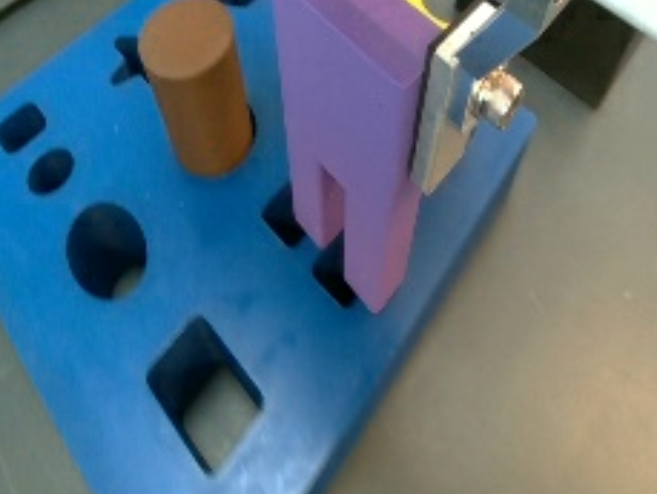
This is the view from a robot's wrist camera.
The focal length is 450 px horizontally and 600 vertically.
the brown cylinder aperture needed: 3.8cm
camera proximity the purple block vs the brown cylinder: The purple block
